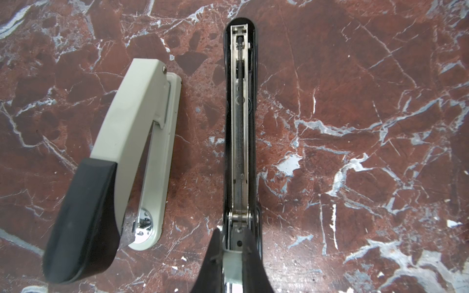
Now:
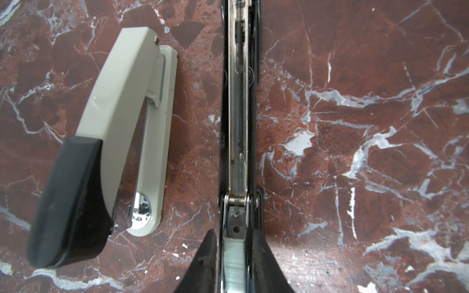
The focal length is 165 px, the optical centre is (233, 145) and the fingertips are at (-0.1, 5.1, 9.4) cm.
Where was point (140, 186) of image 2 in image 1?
[142, 202]
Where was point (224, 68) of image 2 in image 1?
[227, 99]
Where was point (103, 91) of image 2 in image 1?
[117, 117]
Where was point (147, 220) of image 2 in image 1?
[148, 234]
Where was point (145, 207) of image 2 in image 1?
[147, 222]
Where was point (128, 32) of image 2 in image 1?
[140, 62]
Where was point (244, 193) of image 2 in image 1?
[246, 209]
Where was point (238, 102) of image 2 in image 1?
[239, 129]
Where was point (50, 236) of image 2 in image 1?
[66, 253]
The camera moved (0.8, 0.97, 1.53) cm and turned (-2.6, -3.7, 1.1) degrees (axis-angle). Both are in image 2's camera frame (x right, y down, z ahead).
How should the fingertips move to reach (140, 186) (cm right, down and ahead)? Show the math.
Match in image 1: (142, 202)
Lens distortion: small
Without the rotation = (142, 202) rotated by (2.6, 3.7, -1.1) degrees = (158, 194)
Parallax in x = 158 - 140 = 18 px
Pixels from centre = 158 - 233 = -75 px
Depth = (focal length · move right - pixels from centre · move ahead) / parallax = (165 · 0.8 - (-75) · 1.53) / 18 = (132 - (-114.75)) / 18 = 246.75 / 18 = 13.7 cm
Right of the camera ≈ -7.8 cm
Down from the camera ≈ 3.2 cm
From the fingertips = (right, down, depth) - fingertips = (-7.8, 3.2, 13.7) - (-0.1, 5.1, 9.4) = (-7.7, -1.9, 4.3) cm
If I closed now, would that point be between the fingertips? no
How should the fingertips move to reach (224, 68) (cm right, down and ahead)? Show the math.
Match in image 1: (227, 99)
Lens distortion: small
Without the rotation = (227, 99) rotated by (2.6, 3.7, -1.1) degrees = (237, 91)
Parallax in y = 91 - 68 = 23 px
Pixels from centre = 91 - 145 = -54 px
Depth = (focal length · move down - pixels from centre · move ahead) / parallax = (165 · 0.97 - (-54) · 1.53) / 23 = (160.05 - (-82.62)) / 23 = 242.67 / 23 = 10.6 cm
Right of the camera ≈ -0.6 cm
Down from the camera ≈ -4.7 cm
From the fingertips = (right, down, depth) - fingertips = (-0.6, -4.7, 10.6) - (-0.1, 5.1, 9.4) = (-0.5, -9.8, 1.2) cm
If I closed now, would that point be between the fingertips? no
